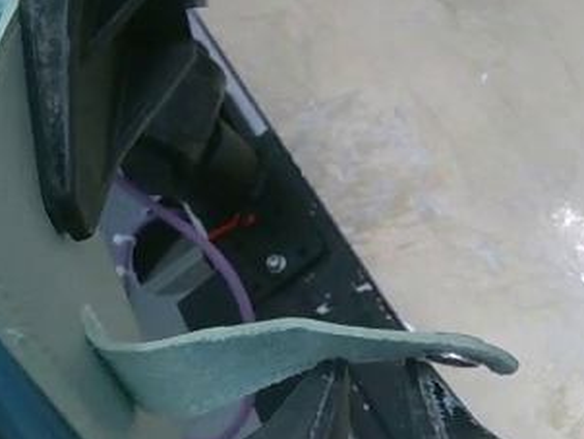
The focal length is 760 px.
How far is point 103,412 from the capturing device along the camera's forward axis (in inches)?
5.43

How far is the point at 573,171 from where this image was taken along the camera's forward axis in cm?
45.9

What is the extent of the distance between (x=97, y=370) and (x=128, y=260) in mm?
474

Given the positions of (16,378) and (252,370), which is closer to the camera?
(16,378)

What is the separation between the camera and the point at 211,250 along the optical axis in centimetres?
56.0

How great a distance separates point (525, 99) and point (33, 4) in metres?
0.401

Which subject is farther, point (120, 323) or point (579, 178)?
point (579, 178)

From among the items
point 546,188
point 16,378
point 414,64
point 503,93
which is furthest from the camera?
point 414,64

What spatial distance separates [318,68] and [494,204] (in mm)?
199

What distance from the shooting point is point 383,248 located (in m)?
0.505

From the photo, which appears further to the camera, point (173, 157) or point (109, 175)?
point (173, 157)

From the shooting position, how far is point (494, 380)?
0.427 m

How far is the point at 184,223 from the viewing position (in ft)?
1.929

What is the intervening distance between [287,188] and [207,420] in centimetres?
17.2

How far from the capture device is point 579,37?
49.8 centimetres

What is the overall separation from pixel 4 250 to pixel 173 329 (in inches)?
17.59

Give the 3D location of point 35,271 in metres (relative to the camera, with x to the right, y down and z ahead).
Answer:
(-0.042, 0.009, 0.131)

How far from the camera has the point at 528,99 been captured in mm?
497

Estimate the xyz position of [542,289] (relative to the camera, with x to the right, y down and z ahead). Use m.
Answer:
(0.148, 0.041, 0.436)

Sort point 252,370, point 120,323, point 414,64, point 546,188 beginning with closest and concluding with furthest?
point 252,370 < point 120,323 < point 546,188 < point 414,64

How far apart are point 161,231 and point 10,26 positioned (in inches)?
18.14

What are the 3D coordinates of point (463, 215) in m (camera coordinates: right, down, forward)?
(0.111, -0.003, 0.485)

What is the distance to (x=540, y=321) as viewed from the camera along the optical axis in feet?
1.404
